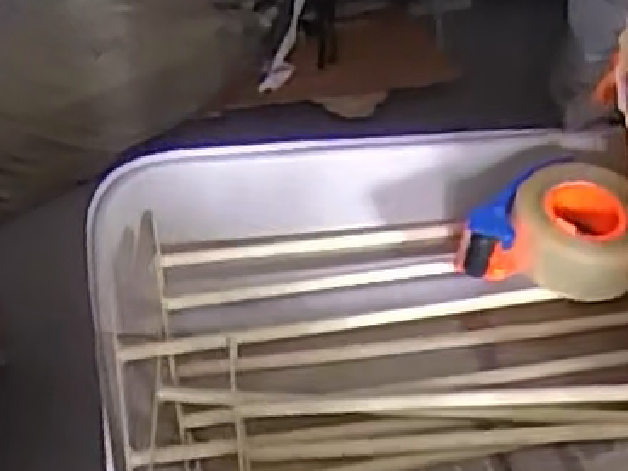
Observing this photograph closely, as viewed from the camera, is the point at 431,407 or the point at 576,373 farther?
the point at 576,373

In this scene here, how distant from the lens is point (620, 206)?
3.526 ft

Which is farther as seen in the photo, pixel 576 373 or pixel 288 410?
pixel 576 373

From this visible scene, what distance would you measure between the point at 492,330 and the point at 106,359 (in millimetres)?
383

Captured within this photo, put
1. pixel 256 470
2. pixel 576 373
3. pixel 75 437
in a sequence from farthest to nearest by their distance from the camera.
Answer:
1. pixel 75 437
2. pixel 576 373
3. pixel 256 470

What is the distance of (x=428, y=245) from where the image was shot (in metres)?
1.105

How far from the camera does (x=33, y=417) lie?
1.944 metres

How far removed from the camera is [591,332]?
1.080 meters

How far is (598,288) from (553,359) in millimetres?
81

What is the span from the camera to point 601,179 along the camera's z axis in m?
1.088

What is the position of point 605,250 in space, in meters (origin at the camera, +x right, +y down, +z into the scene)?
(0.268, 0.013, 1.023)

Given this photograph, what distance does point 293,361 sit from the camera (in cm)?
101.9

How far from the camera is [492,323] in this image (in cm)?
106.5

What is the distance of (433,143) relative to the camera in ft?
3.669

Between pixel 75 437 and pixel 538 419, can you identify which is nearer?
pixel 538 419

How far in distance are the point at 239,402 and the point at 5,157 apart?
180.7cm

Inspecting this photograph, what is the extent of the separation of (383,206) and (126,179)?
0.882 feet

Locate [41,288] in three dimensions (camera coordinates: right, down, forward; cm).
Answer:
(-68.2, 13.4, 254.2)

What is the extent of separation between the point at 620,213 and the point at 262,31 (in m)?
1.983

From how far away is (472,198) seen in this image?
1124 millimetres

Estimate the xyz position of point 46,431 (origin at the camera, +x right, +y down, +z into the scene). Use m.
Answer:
(-0.508, 0.373, 1.937)

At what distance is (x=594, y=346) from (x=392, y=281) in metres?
0.207

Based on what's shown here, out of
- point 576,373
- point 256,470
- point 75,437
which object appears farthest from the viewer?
point 75,437
